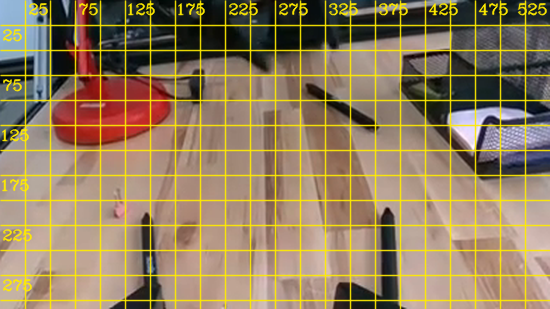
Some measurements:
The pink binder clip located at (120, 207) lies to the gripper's left.
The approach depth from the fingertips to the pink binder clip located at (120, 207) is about 0.301 m.
